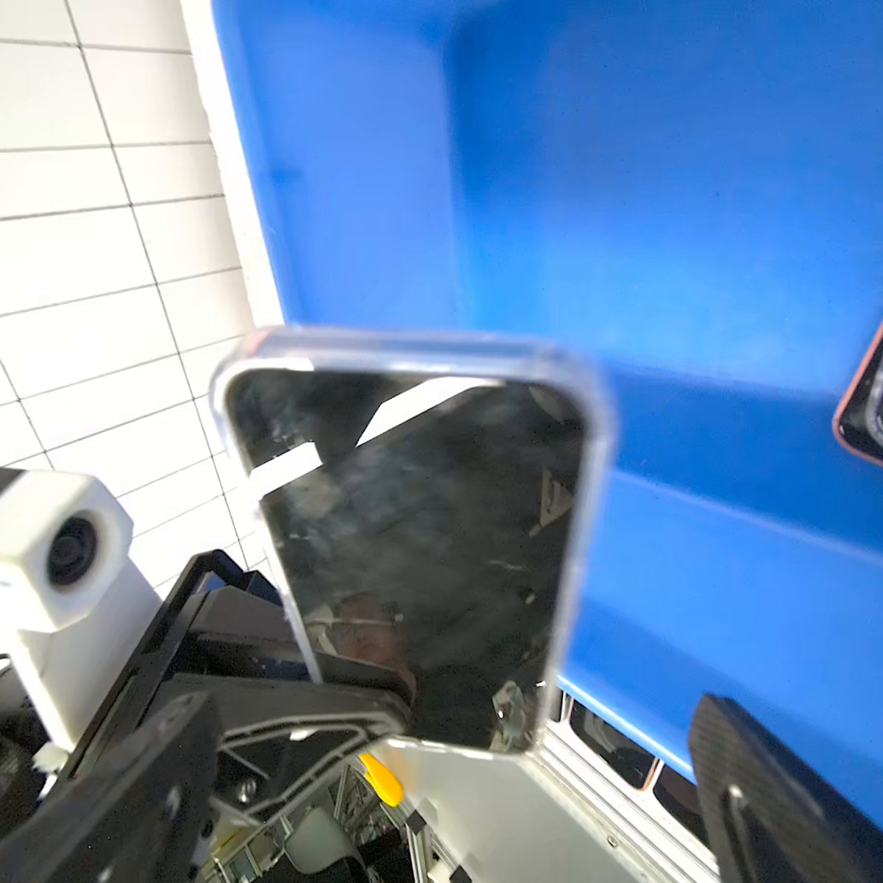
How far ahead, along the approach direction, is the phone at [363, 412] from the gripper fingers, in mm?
21 mm
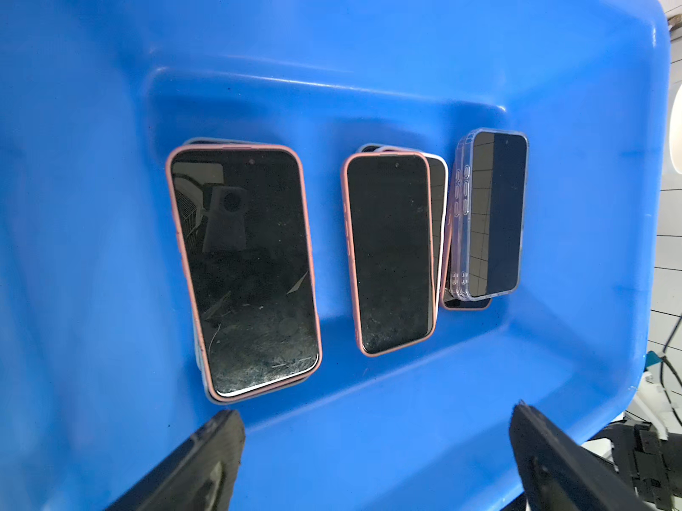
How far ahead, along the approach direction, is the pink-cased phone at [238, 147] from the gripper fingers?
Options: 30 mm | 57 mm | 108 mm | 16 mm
108 mm
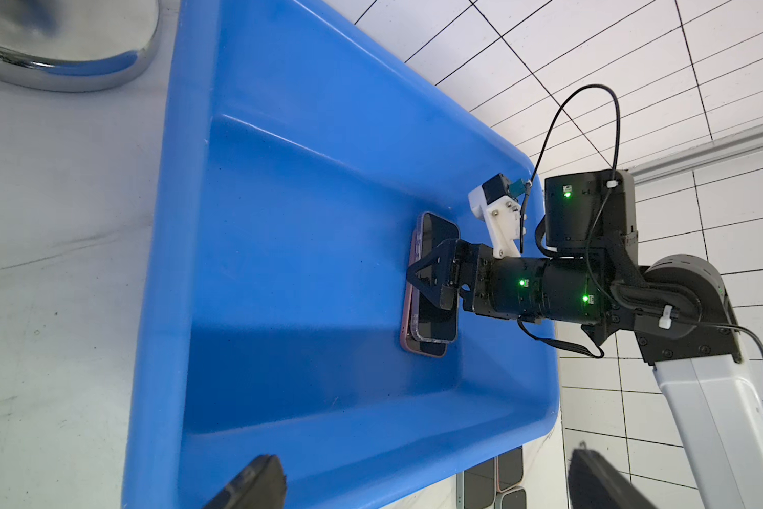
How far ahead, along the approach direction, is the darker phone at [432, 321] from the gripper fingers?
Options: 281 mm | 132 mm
281 mm
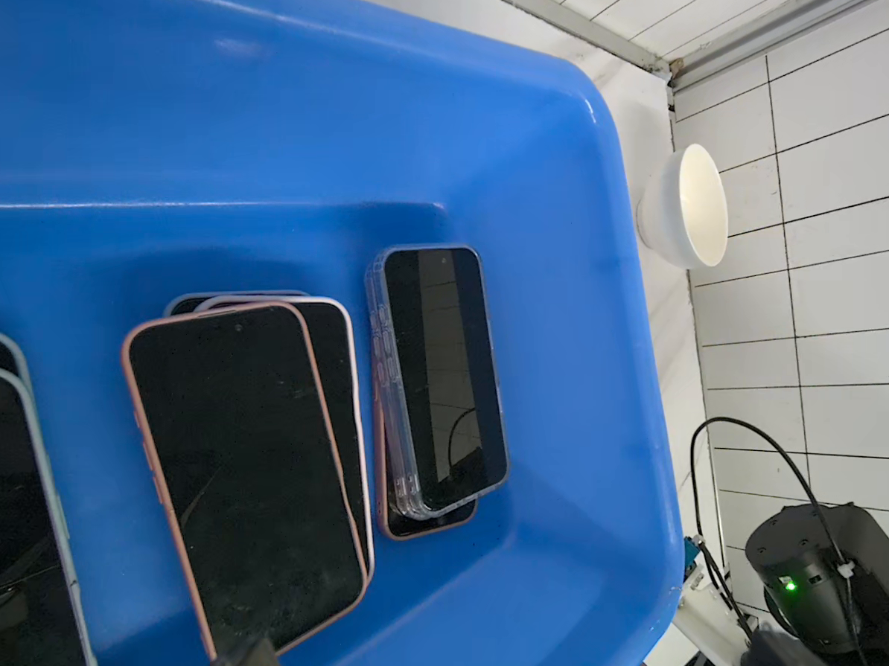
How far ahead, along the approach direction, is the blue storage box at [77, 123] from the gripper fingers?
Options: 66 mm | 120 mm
120 mm
